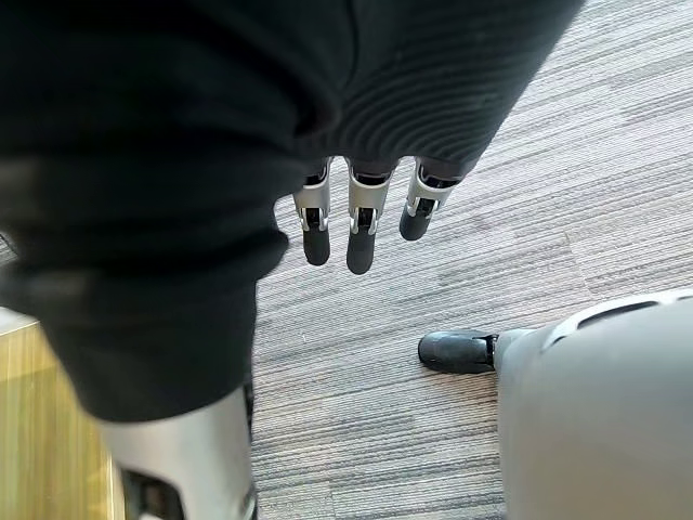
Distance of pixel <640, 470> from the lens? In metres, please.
0.09 m

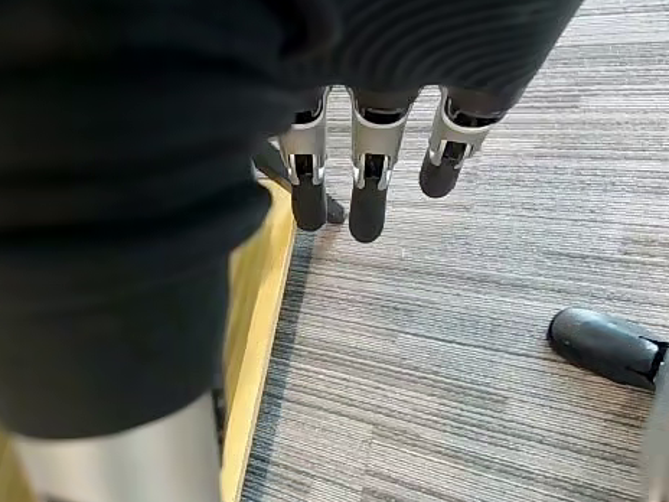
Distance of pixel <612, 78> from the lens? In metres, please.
0.54 m

